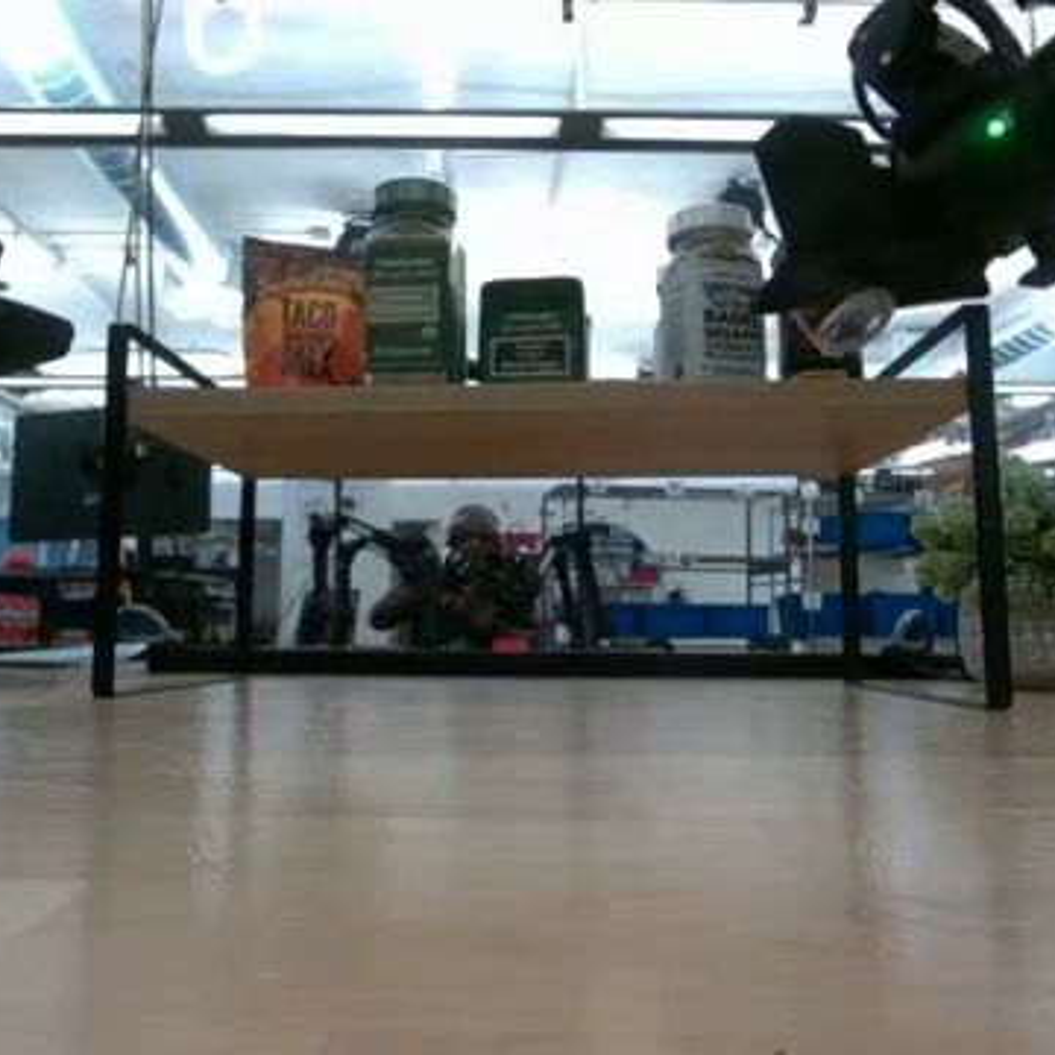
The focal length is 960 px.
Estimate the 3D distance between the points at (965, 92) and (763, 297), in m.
0.125
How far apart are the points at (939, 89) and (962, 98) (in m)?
0.010
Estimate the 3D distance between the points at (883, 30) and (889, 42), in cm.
0.6
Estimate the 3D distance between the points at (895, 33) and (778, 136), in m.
0.069
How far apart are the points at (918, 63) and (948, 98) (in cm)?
2.0
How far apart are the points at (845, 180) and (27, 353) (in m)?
0.305
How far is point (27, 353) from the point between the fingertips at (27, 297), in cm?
2.4
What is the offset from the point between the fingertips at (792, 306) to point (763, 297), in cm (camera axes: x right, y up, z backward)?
-2.0, 0.1, 1.4
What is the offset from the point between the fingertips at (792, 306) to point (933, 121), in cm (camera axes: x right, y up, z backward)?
2.5, 5.4, 10.0
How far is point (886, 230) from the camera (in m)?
0.383
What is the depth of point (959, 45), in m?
0.411
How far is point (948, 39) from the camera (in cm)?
41.0
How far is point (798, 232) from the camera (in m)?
0.378
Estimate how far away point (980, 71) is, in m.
0.382
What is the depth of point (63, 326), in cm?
29.1
